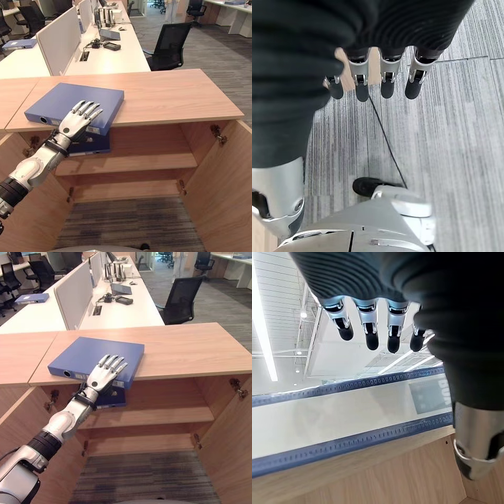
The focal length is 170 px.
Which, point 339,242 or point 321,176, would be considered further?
point 321,176

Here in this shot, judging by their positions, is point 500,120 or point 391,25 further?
point 500,120

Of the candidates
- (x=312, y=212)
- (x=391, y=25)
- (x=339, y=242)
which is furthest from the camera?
(x=312, y=212)

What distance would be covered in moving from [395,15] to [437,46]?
0.036m

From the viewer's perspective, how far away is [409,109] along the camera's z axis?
0.582 meters

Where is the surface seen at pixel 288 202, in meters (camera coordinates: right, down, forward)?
(-0.040, 0.034, 0.068)

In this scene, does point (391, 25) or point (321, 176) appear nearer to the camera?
point (391, 25)

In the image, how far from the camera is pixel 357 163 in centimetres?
54.2

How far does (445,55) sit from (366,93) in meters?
0.537

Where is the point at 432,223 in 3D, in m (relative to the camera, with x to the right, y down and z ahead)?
(0.100, 0.182, 0.316)

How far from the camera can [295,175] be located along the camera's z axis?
6.7 centimetres

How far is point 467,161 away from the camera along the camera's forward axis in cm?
54.9

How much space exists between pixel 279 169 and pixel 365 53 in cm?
10.4

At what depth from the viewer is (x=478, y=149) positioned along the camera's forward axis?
1.825ft

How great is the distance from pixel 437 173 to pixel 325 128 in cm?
39.5

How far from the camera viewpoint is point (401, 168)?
1.775 ft

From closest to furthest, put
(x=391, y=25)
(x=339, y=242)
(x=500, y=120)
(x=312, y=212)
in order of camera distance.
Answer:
(x=391, y=25), (x=339, y=242), (x=312, y=212), (x=500, y=120)

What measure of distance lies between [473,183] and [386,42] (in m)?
0.573

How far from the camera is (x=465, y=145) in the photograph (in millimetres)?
559

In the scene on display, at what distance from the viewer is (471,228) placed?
508 mm

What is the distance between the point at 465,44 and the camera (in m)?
0.627

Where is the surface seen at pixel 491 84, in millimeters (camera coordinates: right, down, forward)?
(362, -134, 598)

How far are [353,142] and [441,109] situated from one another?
310mm
